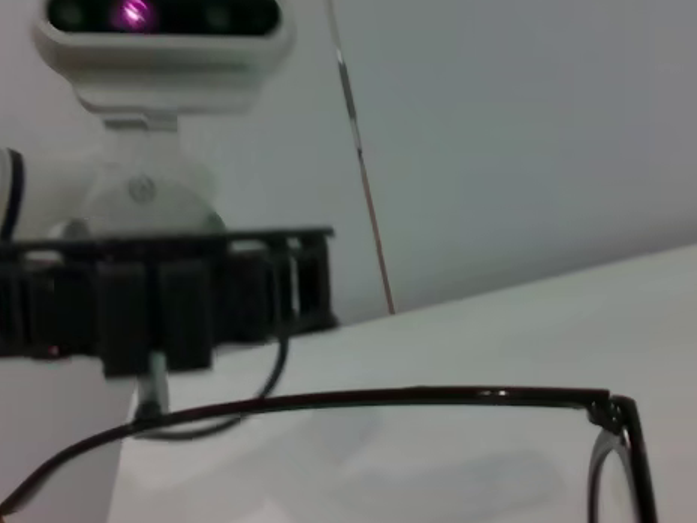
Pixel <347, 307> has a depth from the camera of 823mm.
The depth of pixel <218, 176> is 765mm.
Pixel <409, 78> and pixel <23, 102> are 309mm apart.
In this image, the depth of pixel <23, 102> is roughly 728mm.
